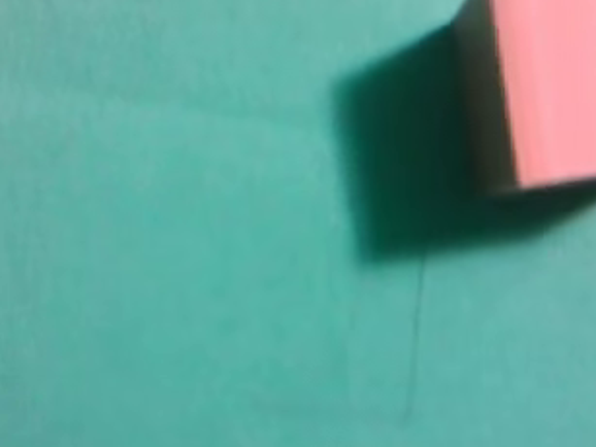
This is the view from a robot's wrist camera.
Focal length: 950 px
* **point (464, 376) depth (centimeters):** 16
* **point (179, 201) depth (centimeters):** 16
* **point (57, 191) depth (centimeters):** 16
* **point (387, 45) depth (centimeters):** 16
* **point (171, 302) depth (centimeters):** 16
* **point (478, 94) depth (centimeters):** 15
